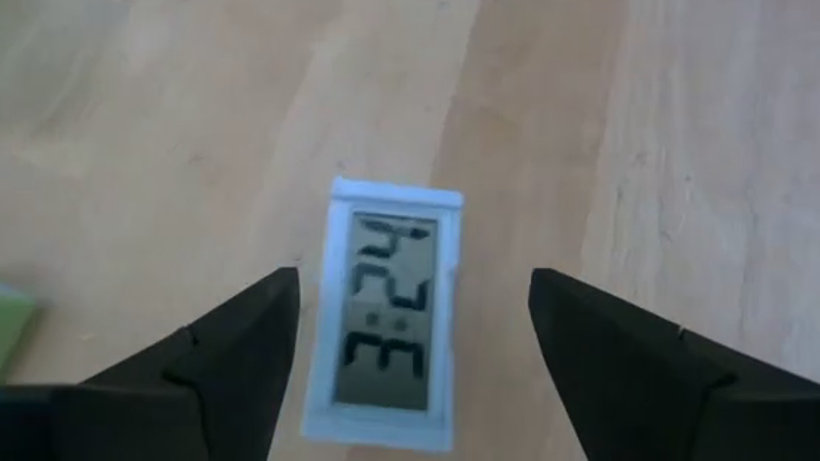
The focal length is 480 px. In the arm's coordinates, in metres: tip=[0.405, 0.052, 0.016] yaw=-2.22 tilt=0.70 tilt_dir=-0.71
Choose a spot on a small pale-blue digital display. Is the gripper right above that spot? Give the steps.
Small pale-blue digital display: pixel (393, 317)
Where the gripper would land: (412, 286)
Offset right in the image ≈ -0.005 m
Offset up in the image ≈ -0.007 m
Image right, in the arm's axes = (cos(yaw), sin(yaw)) = (cos(-2.22), sin(-2.22)) = (-0.605, -0.797)
Image up, in the arm's axes = (-sin(yaw), cos(yaw)) = (0.797, -0.605)
Move = offset right · image right + offset up · image up = -0.005 · (-0.605, -0.797) + (-0.007) · (0.797, -0.605) = (-0.003, 0.008) m
New position = tip + move = (0.405, 0.052) + (-0.003, 0.008) = (0.402, 0.060) m
Distance to move = √((-0.003)² + 0.008²) = 0.009 m
Lined up (within 0.02 m)? 0.009 < 0.02, so yes
